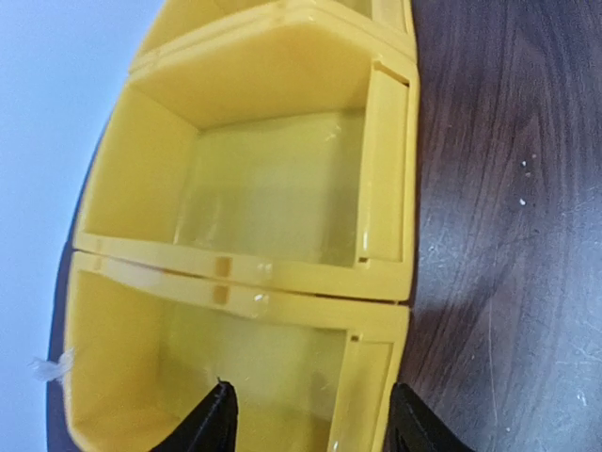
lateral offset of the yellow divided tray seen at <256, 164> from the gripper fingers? Left: 3.7 centimeters.
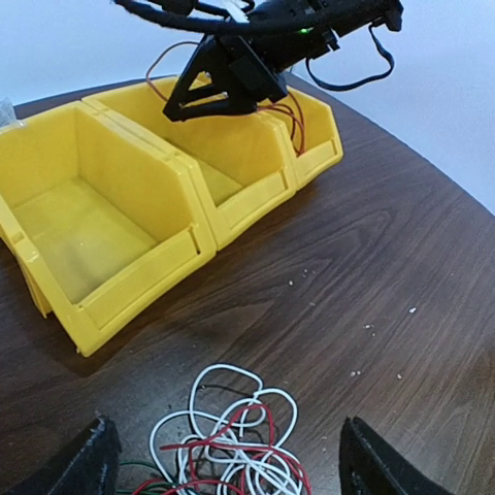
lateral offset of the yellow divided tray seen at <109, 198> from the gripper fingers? Left: 10.5 centimeters.
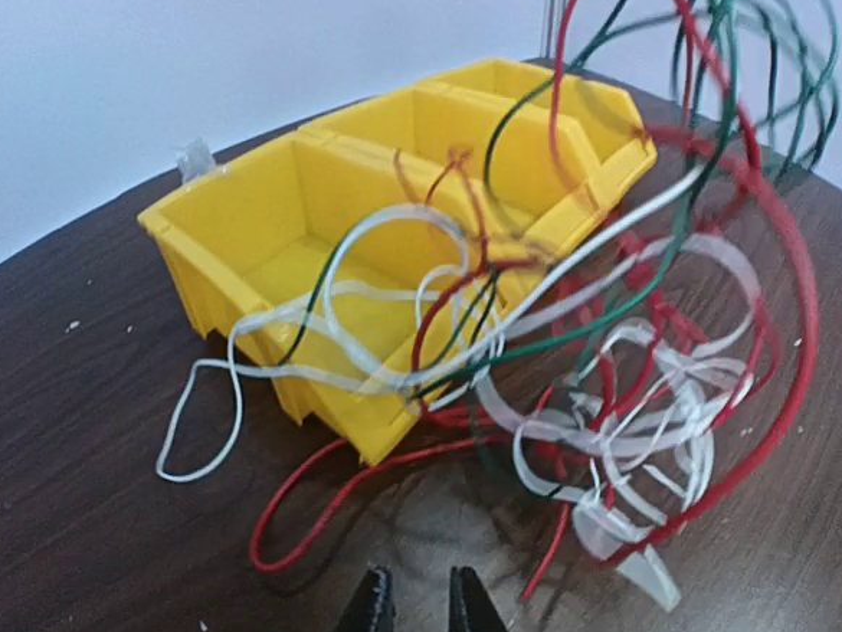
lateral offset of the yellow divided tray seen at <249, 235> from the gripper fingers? Left: 11.0 centimeters.
